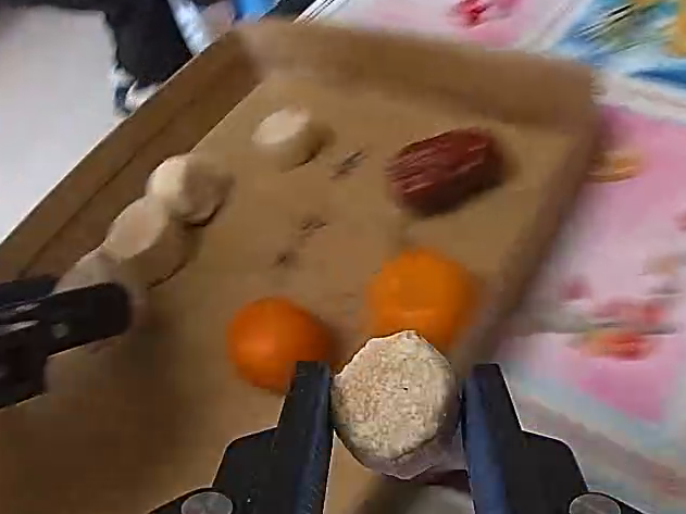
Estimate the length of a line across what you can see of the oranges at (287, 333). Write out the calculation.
True size ≈ 3.2 cm
Endpoints: (233, 367), (317, 316)
Size in the image = √((317 - 233)² + (367 - 316)²) = 98 px
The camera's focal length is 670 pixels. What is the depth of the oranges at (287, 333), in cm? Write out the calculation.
Depth = focal length × true size / size in the image = 670 × 3.2 / 98 = 21.9 cm
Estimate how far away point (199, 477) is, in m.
0.200
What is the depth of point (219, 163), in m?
0.316
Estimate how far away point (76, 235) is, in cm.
29.1
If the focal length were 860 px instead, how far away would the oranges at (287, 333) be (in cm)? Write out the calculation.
Depth = focal length × true size / size in the image = 860 × 3.2 / 98 = 28.1 cm
